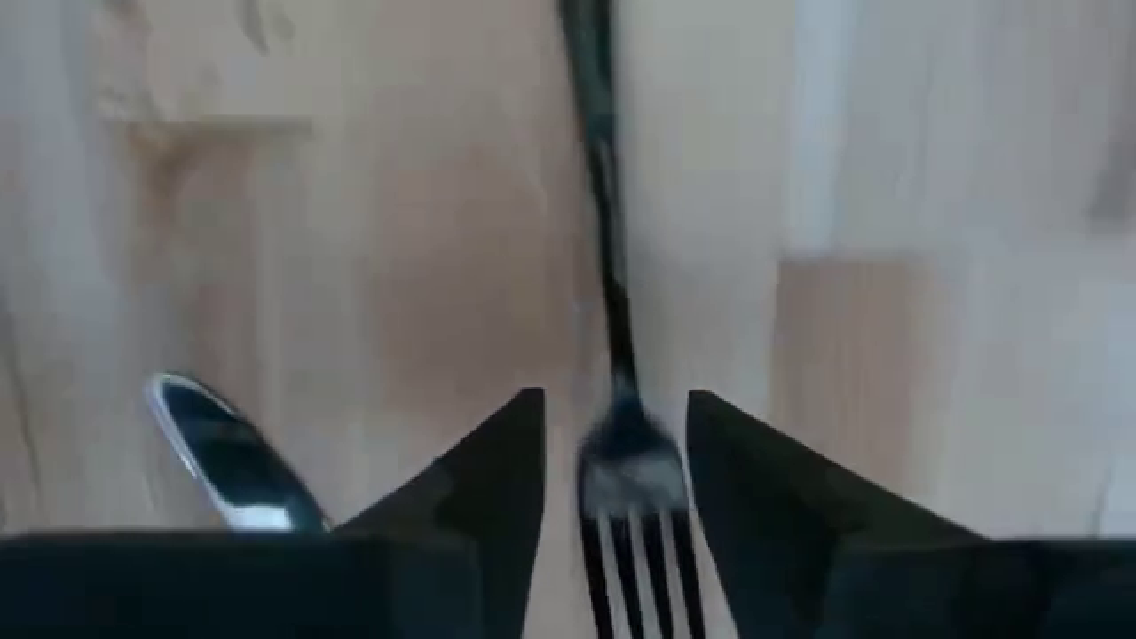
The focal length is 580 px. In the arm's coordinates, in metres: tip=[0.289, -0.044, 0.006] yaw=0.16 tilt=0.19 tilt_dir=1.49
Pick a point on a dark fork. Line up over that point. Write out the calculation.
Dark fork: at (611, 442)
Going straight down, the gripper lands at: (610, 388)
Error right in the picture: about 0.000 m
Error up in the picture: about -0.012 m
Picture right, in the arm's axes = (cos(yaw), sin(yaw)) = (cos(0.16), sin(0.16)) = (0.987, 0.159)
Picture up, in the arm's axes = (-sin(yaw), cos(yaw)) = (-0.159, 0.987)
Move = error right * picture right + error up * picture up = 0.000 * (0.987, 0.159) + (-0.012) * (-0.159, 0.987) = (0.002, -0.012) m
Goal = tip + move = (0.289, -0.044) + (0.002, -0.012) = (0.291, -0.056) m
Length of the move = sqrt(0.002^2 + (-0.012)^2) = 0.012 m
Lined up already (within 0.02 m)? 0.012 < 0.02, so yes
